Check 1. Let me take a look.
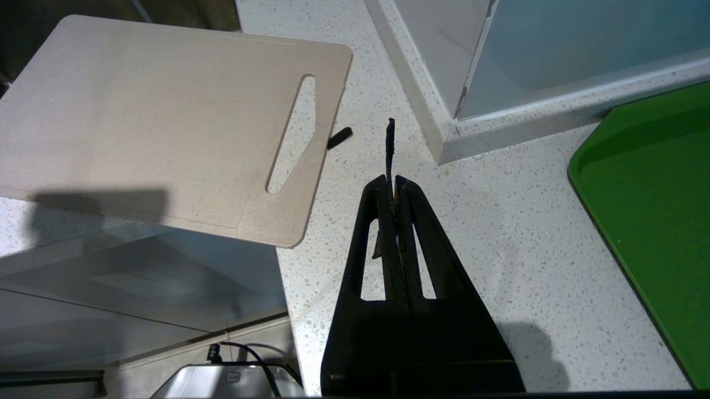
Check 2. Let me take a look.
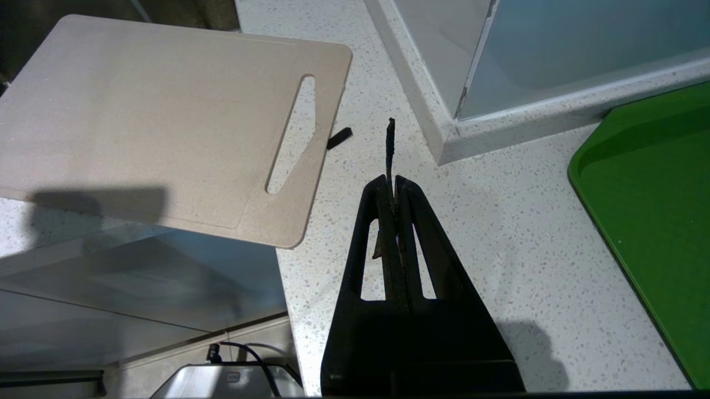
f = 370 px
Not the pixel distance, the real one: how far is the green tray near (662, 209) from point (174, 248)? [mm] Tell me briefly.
From the green tray near (662, 209) to point (174, 248) it is 514mm.

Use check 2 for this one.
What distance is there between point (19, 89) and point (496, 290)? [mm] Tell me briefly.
The straight-line distance between point (19, 89) and point (496, 290) is 553mm.

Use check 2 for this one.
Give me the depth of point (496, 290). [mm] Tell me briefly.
The estimated depth of point (496, 290) from the camera is 306mm.

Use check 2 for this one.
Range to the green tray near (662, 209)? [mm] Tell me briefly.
Seen from the camera, the green tray near (662, 209) lies at a depth of 333mm.

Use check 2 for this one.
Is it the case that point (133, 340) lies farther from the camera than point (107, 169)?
Yes.

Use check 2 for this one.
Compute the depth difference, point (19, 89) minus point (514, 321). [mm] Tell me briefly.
The difference in camera distance, point (19, 89) minus point (514, 321), is 114mm.

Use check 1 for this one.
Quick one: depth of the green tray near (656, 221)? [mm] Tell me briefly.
The estimated depth of the green tray near (656, 221) from the camera is 328mm.

